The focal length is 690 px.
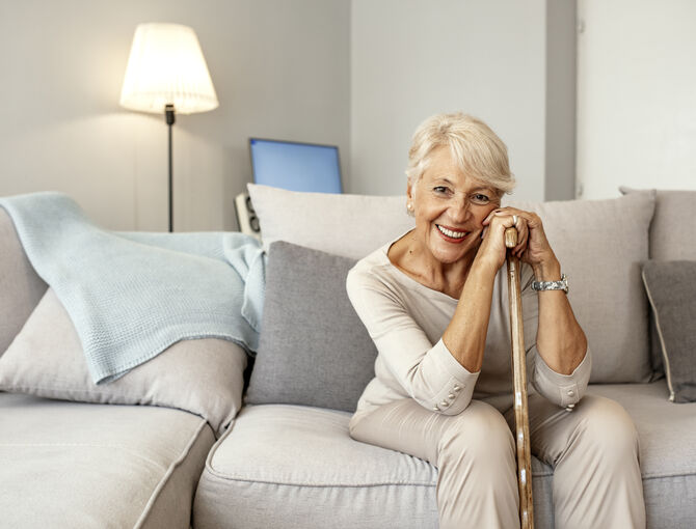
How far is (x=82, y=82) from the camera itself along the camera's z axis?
3.02m

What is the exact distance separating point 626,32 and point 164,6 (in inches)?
89.6

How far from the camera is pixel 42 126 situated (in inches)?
114

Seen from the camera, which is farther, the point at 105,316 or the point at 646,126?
the point at 646,126

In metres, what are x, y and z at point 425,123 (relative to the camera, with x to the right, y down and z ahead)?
(0.16, -0.30, 1.47)

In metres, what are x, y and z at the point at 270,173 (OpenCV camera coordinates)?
(-0.39, -0.46, 3.51)

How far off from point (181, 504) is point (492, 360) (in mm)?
687

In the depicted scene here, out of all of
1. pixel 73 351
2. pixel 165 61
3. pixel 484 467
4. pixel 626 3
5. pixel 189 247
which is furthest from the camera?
pixel 626 3

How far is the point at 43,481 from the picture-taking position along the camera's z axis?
1.12 metres

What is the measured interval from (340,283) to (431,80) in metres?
2.44

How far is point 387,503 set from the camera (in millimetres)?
1283

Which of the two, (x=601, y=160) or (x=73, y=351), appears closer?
(x=73, y=351)

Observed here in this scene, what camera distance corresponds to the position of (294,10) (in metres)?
3.83

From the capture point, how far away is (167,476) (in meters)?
1.24

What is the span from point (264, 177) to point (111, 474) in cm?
245

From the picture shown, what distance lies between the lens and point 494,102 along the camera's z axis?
3.67 meters

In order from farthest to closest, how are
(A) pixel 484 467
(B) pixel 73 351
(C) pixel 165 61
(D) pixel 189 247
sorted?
1. (C) pixel 165 61
2. (D) pixel 189 247
3. (B) pixel 73 351
4. (A) pixel 484 467

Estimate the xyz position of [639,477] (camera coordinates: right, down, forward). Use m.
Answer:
(0.53, 0.39, 1.26)

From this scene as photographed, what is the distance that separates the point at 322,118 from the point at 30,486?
3.15 meters

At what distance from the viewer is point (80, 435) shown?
1.36 m

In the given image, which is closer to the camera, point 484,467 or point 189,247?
point 484,467

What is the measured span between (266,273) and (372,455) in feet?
2.16

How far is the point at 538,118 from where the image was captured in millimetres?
3549
